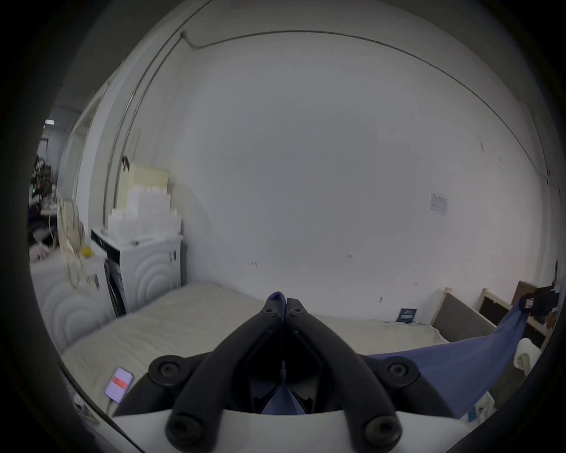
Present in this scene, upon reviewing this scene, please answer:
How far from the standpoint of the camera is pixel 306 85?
3.299 feet

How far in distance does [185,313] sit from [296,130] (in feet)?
4.545

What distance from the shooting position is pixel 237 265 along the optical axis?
1.212 meters

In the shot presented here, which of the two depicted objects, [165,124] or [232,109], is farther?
[165,124]

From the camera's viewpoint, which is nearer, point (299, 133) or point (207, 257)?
point (299, 133)

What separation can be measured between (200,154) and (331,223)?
118.3 centimetres

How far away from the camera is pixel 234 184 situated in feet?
3.846

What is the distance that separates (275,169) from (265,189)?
16.0 centimetres

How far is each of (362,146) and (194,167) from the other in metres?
1.328

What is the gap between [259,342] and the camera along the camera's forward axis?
2.56 inches

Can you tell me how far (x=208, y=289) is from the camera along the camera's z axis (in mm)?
1123

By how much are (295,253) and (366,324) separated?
750mm

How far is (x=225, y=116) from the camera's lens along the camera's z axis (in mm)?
1152

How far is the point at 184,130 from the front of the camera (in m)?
1.231

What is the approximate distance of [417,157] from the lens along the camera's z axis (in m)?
0.899

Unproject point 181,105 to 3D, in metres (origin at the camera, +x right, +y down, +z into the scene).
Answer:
(-1.061, -1.271, 1.222)

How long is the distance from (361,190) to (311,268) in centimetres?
62.8

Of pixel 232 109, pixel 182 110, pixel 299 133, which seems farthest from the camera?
pixel 182 110

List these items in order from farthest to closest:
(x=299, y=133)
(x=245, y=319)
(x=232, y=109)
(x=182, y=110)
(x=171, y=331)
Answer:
1. (x=182, y=110)
2. (x=232, y=109)
3. (x=299, y=133)
4. (x=245, y=319)
5. (x=171, y=331)

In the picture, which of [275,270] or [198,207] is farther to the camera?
[198,207]

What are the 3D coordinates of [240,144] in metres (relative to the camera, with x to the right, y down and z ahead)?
(-0.326, -0.631, 1.143)

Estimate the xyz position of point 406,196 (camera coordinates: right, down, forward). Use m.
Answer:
(0.860, -0.214, 0.952)

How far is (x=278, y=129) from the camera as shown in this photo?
1.084 meters
